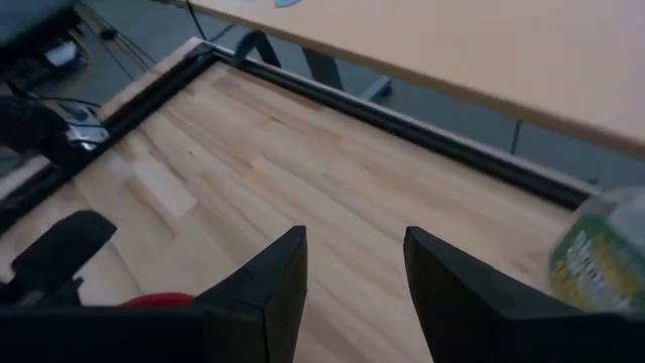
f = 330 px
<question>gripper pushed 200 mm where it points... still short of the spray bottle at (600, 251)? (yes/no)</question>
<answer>no</answer>
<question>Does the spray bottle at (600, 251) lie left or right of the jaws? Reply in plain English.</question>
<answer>To reach the spray bottle at (600, 251), the hand has to go right.</answer>
